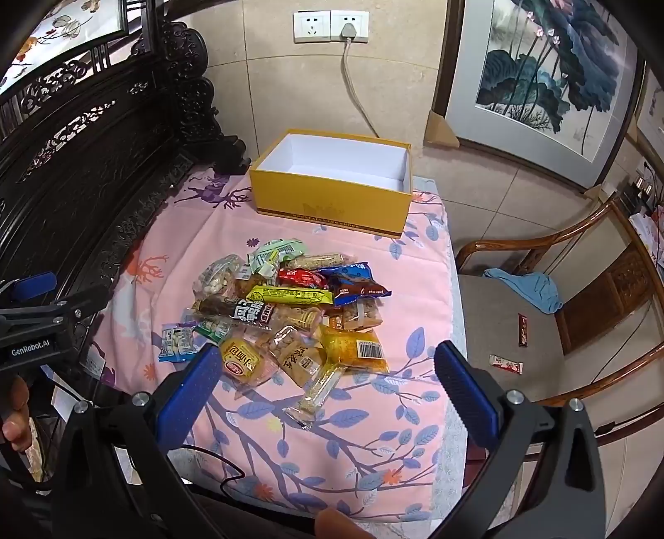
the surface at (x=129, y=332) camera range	37 cm.
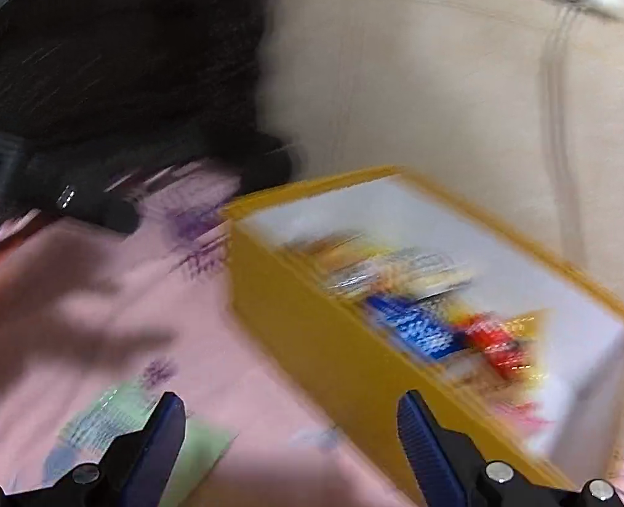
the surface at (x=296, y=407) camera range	28 cm.
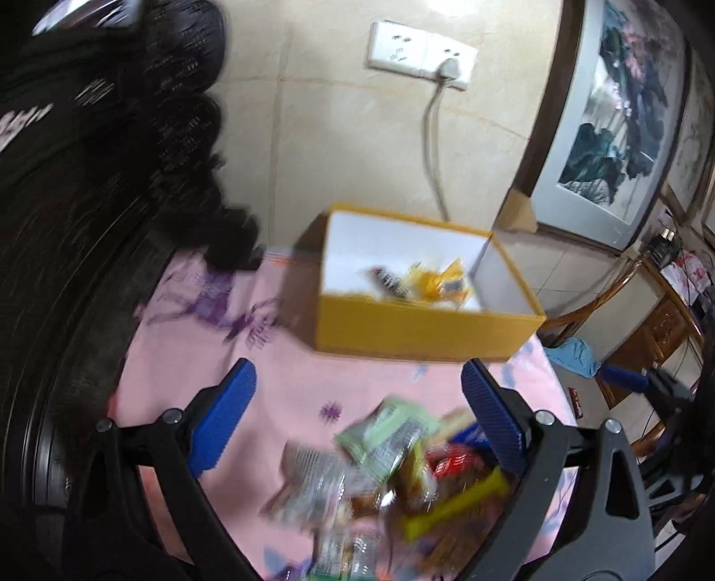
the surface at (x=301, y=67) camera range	31 cm.
